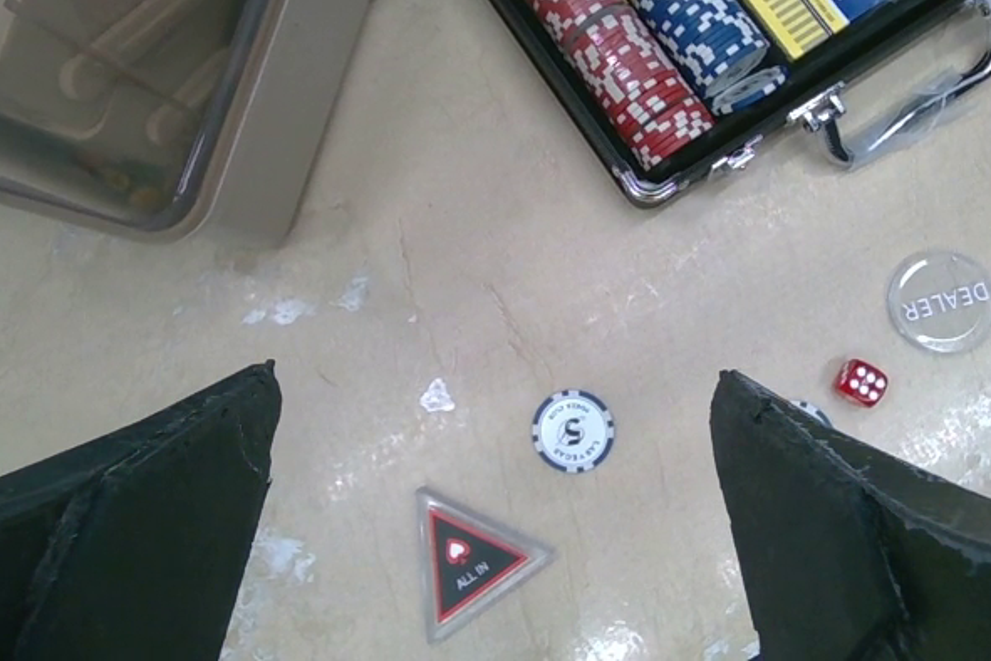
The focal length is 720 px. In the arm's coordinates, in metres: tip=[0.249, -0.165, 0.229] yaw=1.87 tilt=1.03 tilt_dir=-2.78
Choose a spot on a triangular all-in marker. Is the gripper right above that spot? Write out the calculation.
Triangular all-in marker: at (480, 556)
Spot straight below the gripper: (557, 393)
Error right in the image ~ -0.036 m
Error up in the image ~ -0.077 m
Image right, in the arm's axes = (cos(yaw), sin(yaw)) = (cos(1.87), sin(1.87)) = (-0.295, 0.956)
Image up, in the arm's axes = (-sin(yaw), cos(yaw)) = (-0.956, -0.295)
Move = error right * image right + error up * image up = -0.036 * (-0.295, 0.956) + (-0.077) * (-0.956, -0.295) = (0.084, -0.012) m
Goal = tip + move = (0.249, -0.165) + (0.084, -0.012) = (0.333, -0.177) m
Distance to move = sqrt(0.084**2 + (-0.012)**2) = 0.085 m
Lined up (within 0.02 m)? 0.085 >= 0.02, so no
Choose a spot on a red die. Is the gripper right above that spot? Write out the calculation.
Red die: at (861, 383)
Spot straight below the gripper: (557, 393)
Error right in the image ~ 0.145 m
Error up in the image ~ 0.005 m
Image right, in the arm's axes = (cos(yaw), sin(yaw)) = (cos(1.87), sin(1.87)) = (-0.295, 0.956)
Image up, in the arm's axes = (-sin(yaw), cos(yaw)) = (-0.956, -0.295)
Move = error right * image right + error up * image up = 0.145 * (-0.295, 0.956) + 0.005 * (-0.956, -0.295) = (-0.048, 0.137) m
Goal = tip + move = (0.249, -0.165) + (-0.048, 0.137) = (0.201, -0.028) m
Distance to move = sqrt((-0.048)**2 + 0.137**2) = 0.145 m
Lined up (within 0.02 m)? 0.145 >= 0.02, so no
